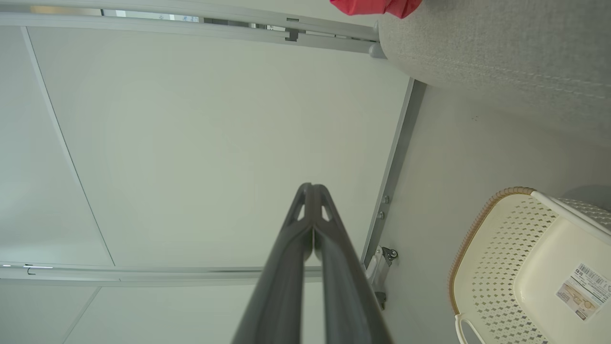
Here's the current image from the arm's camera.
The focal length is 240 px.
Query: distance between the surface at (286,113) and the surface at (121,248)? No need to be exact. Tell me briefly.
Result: 93 cm
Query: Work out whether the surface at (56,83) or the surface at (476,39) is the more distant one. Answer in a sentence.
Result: That's the surface at (56,83).
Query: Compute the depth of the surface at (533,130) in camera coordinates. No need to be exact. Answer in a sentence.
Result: The depth is 45 cm.
